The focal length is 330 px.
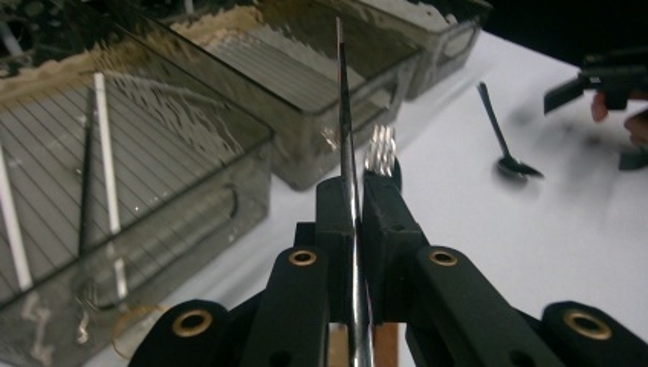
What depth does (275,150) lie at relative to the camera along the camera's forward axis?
0.821 feet

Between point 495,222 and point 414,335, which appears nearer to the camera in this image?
point 414,335

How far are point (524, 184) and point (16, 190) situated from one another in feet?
1.342

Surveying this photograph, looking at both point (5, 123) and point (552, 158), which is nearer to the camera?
point (5, 123)

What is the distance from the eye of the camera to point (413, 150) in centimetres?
31.7

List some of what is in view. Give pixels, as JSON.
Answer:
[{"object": "rod", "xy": [347, 138]}]

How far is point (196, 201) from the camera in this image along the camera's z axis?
16.5 centimetres

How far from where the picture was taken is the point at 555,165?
0.331 meters

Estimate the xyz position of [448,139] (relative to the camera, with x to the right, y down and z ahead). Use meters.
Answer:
(0.126, -0.044, 0.335)

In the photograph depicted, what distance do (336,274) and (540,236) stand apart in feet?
0.845

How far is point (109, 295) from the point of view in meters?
0.151

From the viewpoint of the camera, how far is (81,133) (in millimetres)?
271

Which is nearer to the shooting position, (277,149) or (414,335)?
(414,335)

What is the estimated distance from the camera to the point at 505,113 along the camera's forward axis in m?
0.381

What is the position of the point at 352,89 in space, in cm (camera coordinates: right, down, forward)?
(2.0, -6.6, 23.2)

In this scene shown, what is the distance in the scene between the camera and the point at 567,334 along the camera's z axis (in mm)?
53

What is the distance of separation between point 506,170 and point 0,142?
1.386 feet

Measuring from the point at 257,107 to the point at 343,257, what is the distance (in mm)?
176
